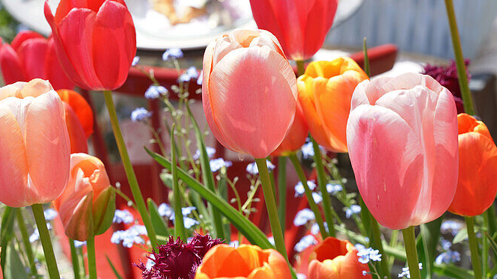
<question>Please determine whether the surface at (399,172) is closer to the camera than the surface at (183,10).</question>
<answer>Yep.</answer>
<question>how much farther is the surface at (345,270) compared to the pink tulip seen at (404,147)
(in cm)</question>
<answer>12.6 centimeters.</answer>
<question>What is the depth value of the surface at (447,133)? (in cm)</question>
<answer>65.3 centimeters.</answer>
<question>need distance the surface at (183,10) to the surface at (345,270)
(in cm)</question>
<answer>114.1 centimeters.</answer>
<question>Calculate the distance from the pink tulip seen at (404,147) to the surface at (447,133). (in cm)</question>
<answer>2.6 centimeters.</answer>
